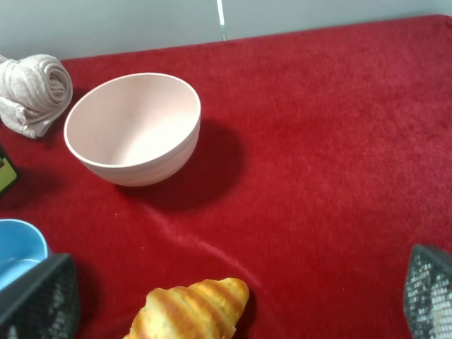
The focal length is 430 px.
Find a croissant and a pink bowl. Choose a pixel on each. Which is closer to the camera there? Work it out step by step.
Croissant: at (190, 311), depth ≈ 34.5 cm
Pink bowl: at (131, 126), depth ≈ 54.0 cm
Comparison: 34.5 < 54.0
Answer: croissant
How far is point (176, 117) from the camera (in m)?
0.528
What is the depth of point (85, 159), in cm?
42.8
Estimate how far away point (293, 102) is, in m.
0.565
